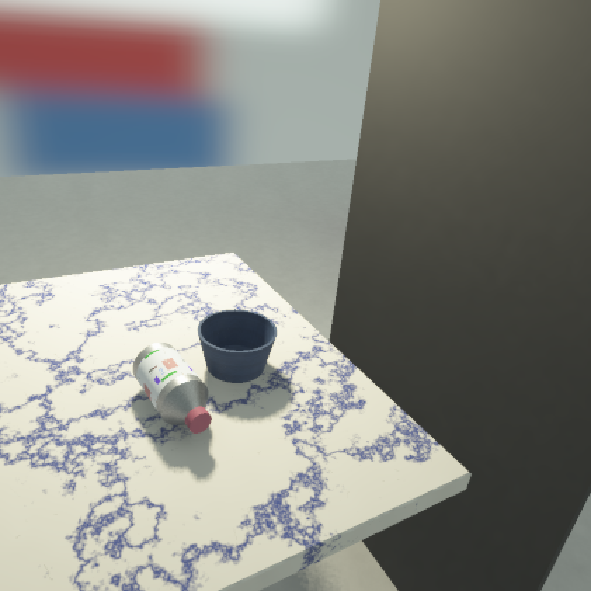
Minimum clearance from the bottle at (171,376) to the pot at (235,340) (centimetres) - 3 cm
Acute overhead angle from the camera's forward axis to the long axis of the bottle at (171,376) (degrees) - 41 deg
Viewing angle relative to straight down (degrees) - 62 deg
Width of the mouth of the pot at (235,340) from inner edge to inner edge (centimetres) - 11 cm
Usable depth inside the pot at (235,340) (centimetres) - 6 cm
